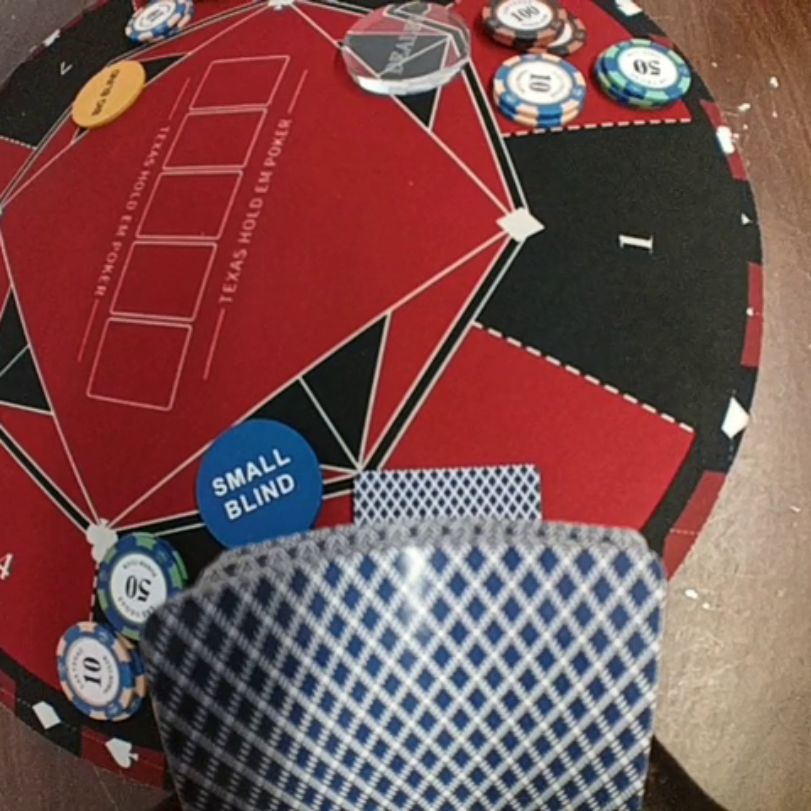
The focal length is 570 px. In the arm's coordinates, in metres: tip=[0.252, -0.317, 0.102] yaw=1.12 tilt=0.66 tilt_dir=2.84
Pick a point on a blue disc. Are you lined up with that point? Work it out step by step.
Blue disc: at (259, 473)
Spot straight below the gripper: (440, 717)
Offset right in the picture: about -0.073 m
Offset up in the picture: about 0.057 m
Picture right, in the arm's axes = (cos(yaw), sin(yaw)) = (cos(1.12), sin(1.12)) = (0.436, 0.900)
Picture up, in the arm's axes = (-sin(yaw), cos(yaw)) = (-0.900, 0.436)
Move = offset right * picture right + offset up * picture up = -0.073 * (0.436, 0.900) + 0.057 * (-0.900, 0.436) = (-0.083, -0.041) m
Goal = tip + move = (0.252, -0.317) + (-0.083, -0.041) = (0.169, -0.358) m
Distance to move = sqrt((-0.083)^2 + (-0.041)^2) = 0.093 m
Lined up (within 0.02 m)? 0.093 >= 0.02, so no
